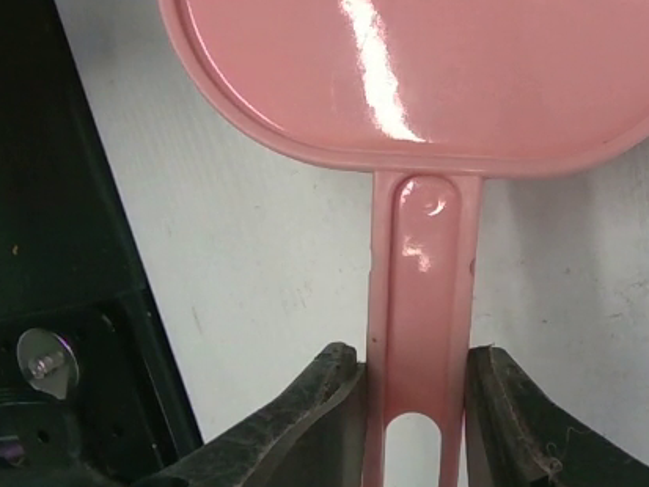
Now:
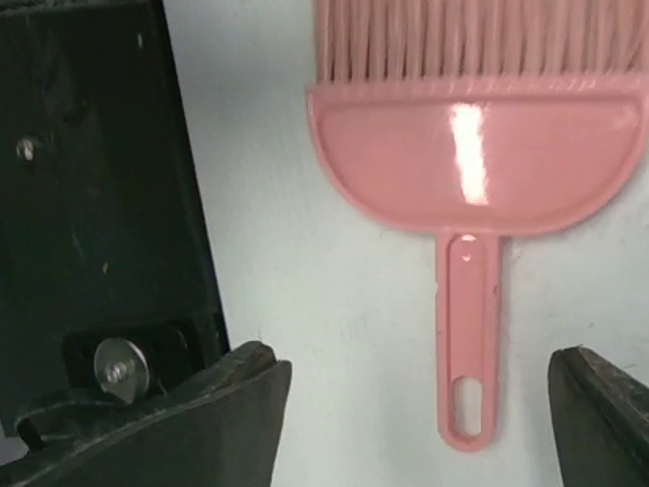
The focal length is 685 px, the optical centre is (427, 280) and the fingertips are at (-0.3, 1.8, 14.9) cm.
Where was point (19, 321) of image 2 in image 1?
out of view
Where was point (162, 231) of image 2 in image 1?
[70, 202]
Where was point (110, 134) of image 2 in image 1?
out of view
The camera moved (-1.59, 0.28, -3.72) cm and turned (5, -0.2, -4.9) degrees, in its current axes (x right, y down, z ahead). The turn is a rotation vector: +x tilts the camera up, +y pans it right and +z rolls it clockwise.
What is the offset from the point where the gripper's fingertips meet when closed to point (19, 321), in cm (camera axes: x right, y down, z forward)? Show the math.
Same point in image 1: out of view, so can't triangulate
Depth: about 31.9 cm
Right of the camera: about -19.2 cm
Down from the camera: about 1.9 cm
Offset = (right, down, depth) - fingertips = (-19.2, 1.9, 31.9) - (-0.3, 1.8, 14.9) = (-18.9, 0.1, 17.0) cm
If I closed now, would that point be between the fingertips? no
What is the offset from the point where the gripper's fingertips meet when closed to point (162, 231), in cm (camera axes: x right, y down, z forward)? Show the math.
Same point in image 1: (70, 202)
Lens distortion: small
Corrected for the turn = (70, 202) rotated by (-5, 0.2, 4.9) degrees = (81, 232)
Disparity in x = 81 - 162 = -81 px
Pixels from centre = 81 - 427 = -346 px
Depth = (focal length * move right - pixels from centre * move ahead) / disparity = (685 * (-1.59) - (-346) * (-3.72)) / (-81) = (-1089.15 - 1287.12) / (-81) = -2376.27 / (-81) = 29.3 cm
Right of the camera = (x - centre x) * depth / focal length = (162 - 427) * 29.3 / 685 = -11.3 cm
Down from the camera = (y - centre y) * depth / focal length = (231 - 280) * 29.3 / 685 = -2.1 cm
Offset = (right, down, depth) - fingertips = (-11.3, -2.1, 29.3) - (-0.3, 1.8, 14.9) = (-11.0, -3.9, 14.4) cm
If I closed now, would that point be between the fingertips? no
